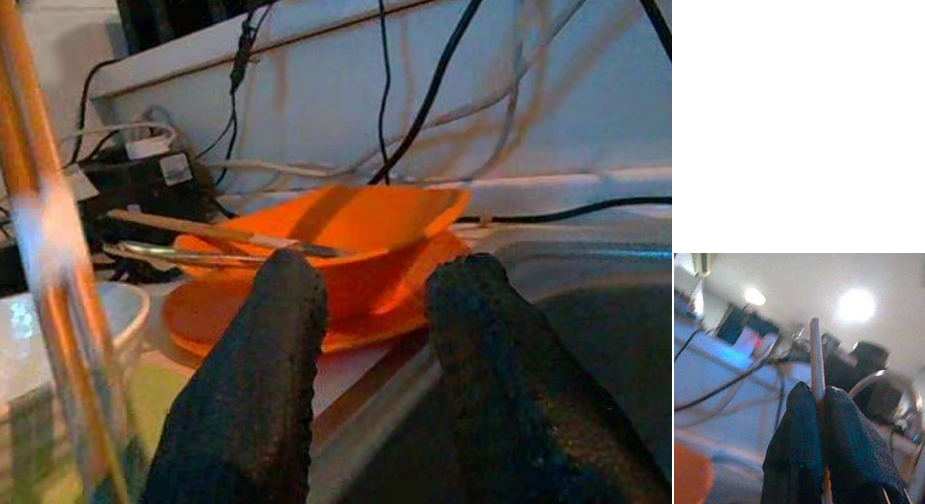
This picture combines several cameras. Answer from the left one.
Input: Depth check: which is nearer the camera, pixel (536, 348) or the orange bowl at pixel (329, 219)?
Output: pixel (536, 348)
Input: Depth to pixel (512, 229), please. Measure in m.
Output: 0.454 m
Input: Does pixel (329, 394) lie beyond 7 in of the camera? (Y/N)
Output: Y
